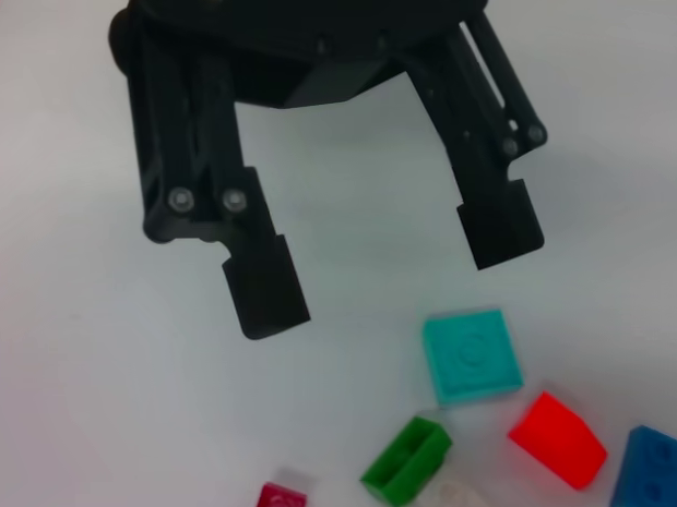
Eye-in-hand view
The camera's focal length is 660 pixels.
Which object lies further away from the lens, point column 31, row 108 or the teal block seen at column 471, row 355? Point column 31, row 108
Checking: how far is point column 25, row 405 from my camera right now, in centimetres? ~24.4 cm
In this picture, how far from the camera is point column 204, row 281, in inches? ~10.7 in
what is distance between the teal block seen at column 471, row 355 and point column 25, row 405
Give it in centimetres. ~16.5 cm
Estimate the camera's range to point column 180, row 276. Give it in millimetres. ~271 mm
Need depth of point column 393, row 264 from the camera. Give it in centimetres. ~27.9 cm
